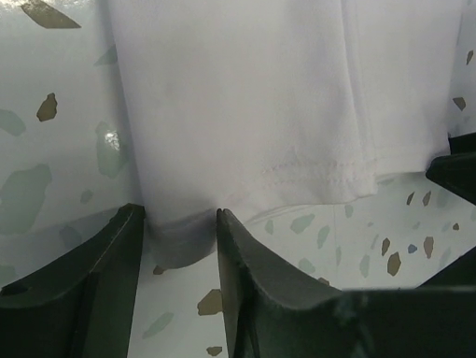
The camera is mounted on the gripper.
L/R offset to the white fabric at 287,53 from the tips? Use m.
Compared with the fingertips, the white fabric at 287,53 sits off to the side by 0.048 m to the right.
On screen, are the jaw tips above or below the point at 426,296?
The jaw tips appear above the point at 426,296 in the picture.
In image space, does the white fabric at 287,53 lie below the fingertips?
No.
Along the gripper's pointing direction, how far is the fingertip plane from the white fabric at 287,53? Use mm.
Only counting the approach direction, the white fabric at 287,53 is forward of the fingertip plane by 60 mm.
